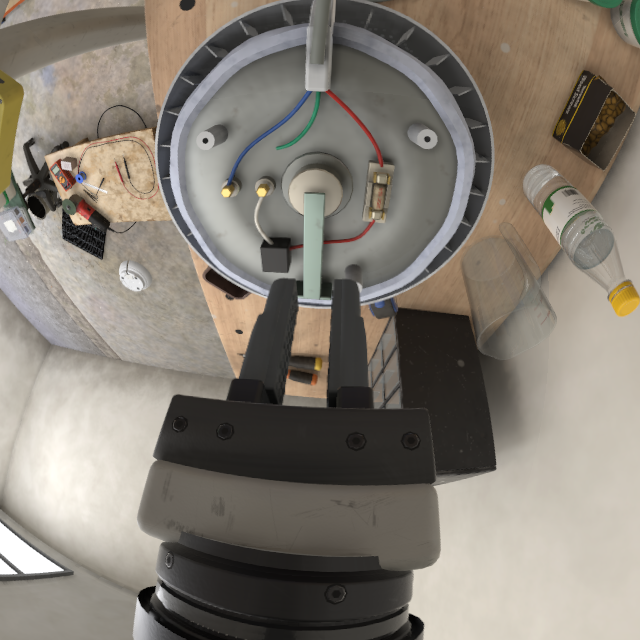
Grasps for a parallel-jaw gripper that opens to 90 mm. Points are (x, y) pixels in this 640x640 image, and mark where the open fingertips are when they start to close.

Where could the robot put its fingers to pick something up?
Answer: [[557, 253], [604, 208]]

